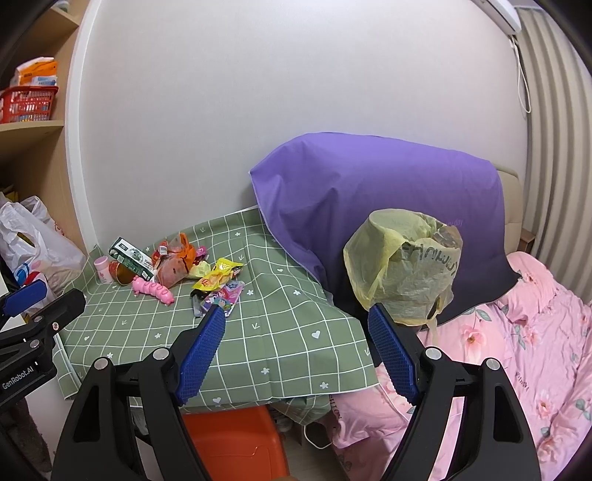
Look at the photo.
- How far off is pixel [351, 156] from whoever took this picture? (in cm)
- Roughly 52 cm.
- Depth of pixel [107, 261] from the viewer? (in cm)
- It's roughly 46 cm from the lens.
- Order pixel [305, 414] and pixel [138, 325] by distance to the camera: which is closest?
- Looks like pixel [138, 325].
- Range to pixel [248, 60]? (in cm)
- Around 42 cm.
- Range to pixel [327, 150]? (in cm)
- The depth is 52 cm.
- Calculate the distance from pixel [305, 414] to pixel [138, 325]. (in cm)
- Around 41 cm, point to point.
